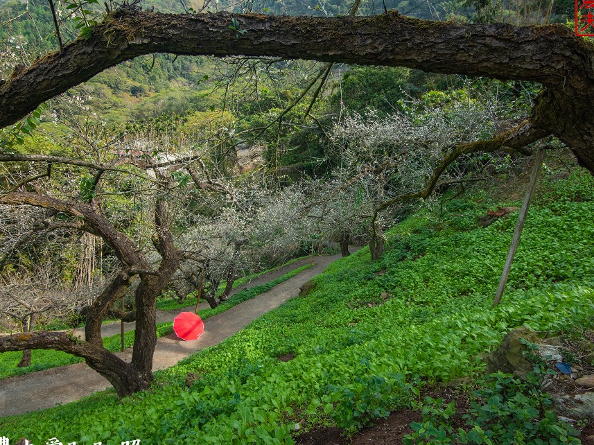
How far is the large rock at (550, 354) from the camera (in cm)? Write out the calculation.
Edges: (538, 352), (561, 355)
True span ≈ 19.2 cm
Span in pixels = √((561 - 538)² + (355 - 352)²) = 23 px
Focal length ≈ 360 px
Depth = focal length · true span / span in pixels = 360 · 19.2 / 23 = 300.5 cm
